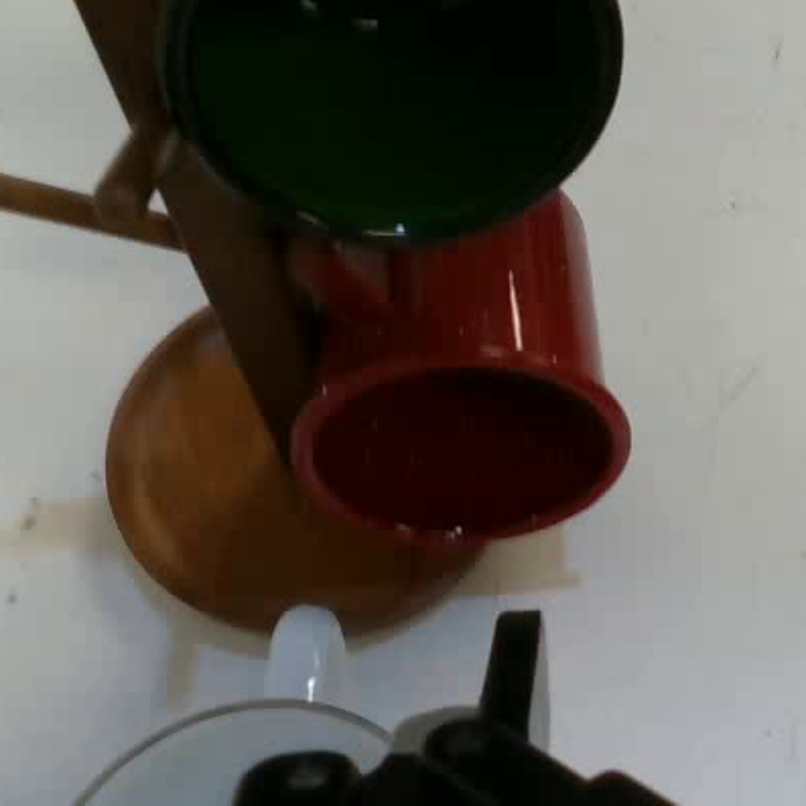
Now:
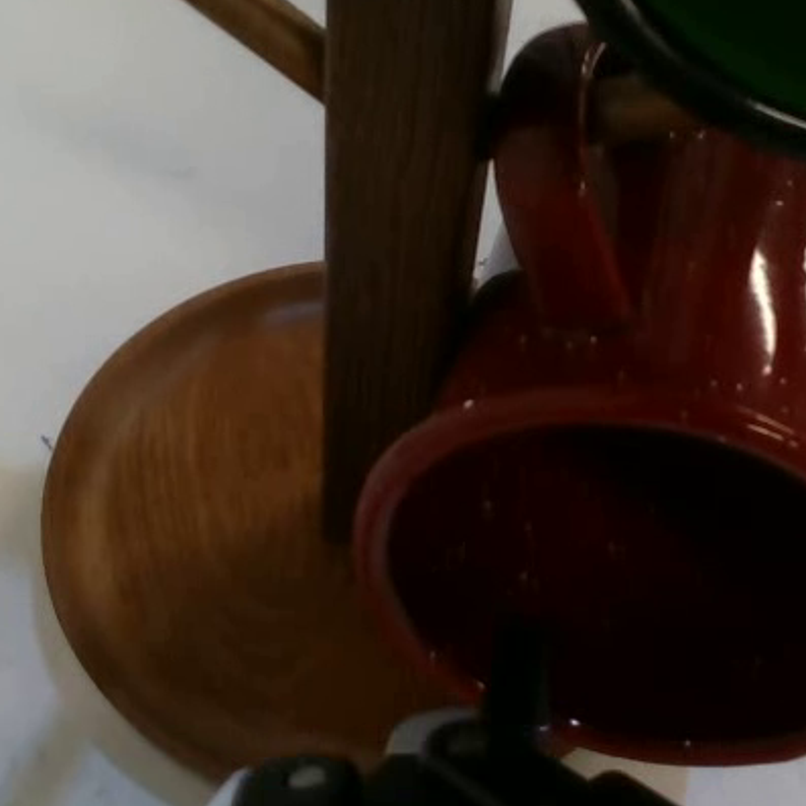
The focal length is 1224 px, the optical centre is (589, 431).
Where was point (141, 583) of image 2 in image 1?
[191, 540]
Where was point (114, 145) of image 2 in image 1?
[51, 258]
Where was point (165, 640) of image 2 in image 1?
[219, 567]
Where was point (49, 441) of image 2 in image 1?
[98, 474]
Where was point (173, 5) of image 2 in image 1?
[46, 135]
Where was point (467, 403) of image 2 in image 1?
[324, 388]
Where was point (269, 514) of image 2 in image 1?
[251, 473]
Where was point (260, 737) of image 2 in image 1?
[297, 602]
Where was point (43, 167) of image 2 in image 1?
[11, 292]
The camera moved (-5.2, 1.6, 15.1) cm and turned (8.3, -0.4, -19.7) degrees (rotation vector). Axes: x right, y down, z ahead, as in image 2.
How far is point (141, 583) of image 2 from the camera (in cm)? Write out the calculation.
In image 1: (191, 540)
Lens distortion: small
Without the rotation = (191, 540) rotated by (-8.3, 0.4, 19.7) degrees = (150, 576)
Parallax in x = 150 - 141 = 9 px, too small to triangulate
Depth: about 26.7 cm
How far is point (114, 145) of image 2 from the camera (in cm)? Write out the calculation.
In image 1: (51, 258)
Lens distortion: small
Without the rotation = (51, 258) rotated by (-8.3, 0.4, 19.7) degrees = (130, 268)
Parallax in y = 268 - 145 = 123 px
Pixels from centre = 268 - 431 = -163 px
Depth = (focal length * move down - pixels from centre * move ahead) / parallax = (1224 * 1.6 - (-163) * 15.1) / 123 = (1958.4 - (-2461.3)) / 123 = 4419.7 / 123 = 35.9 cm
